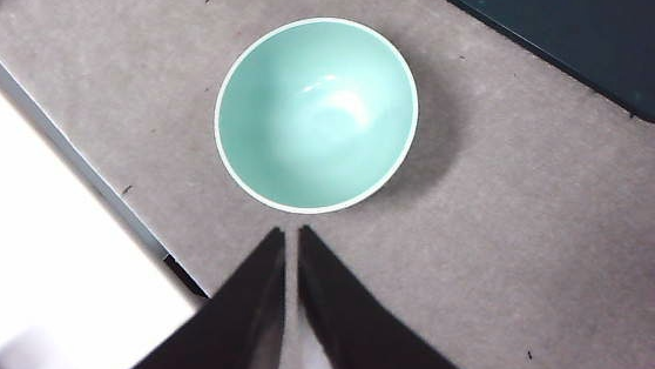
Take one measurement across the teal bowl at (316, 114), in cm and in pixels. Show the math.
Actual size ≈ 11.9 cm
Edge pixels: (214, 116), (417, 116)
Apparent size = 417 − 214 = 203 px
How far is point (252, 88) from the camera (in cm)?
34.0
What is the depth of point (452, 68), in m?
0.351
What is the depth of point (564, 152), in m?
0.316
